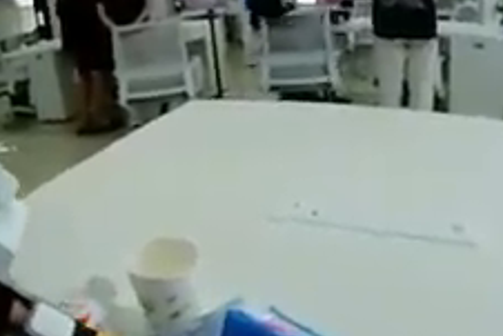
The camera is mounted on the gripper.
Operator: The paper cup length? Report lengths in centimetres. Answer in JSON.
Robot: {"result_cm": 9.1}
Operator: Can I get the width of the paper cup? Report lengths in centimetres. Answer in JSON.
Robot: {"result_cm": 5.2}
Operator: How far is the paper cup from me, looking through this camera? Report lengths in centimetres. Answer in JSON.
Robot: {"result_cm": 45.0}
